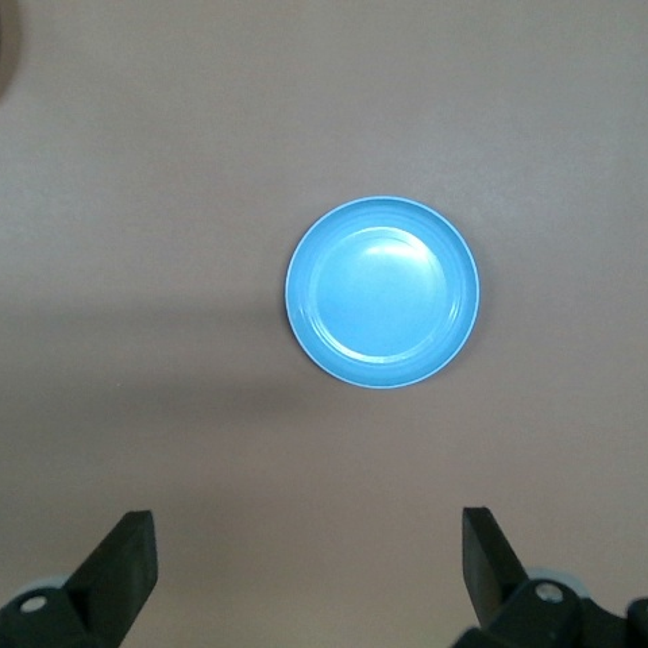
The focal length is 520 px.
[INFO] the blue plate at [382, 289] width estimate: 19.6 centimeters
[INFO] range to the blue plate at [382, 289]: 55.2 centimeters
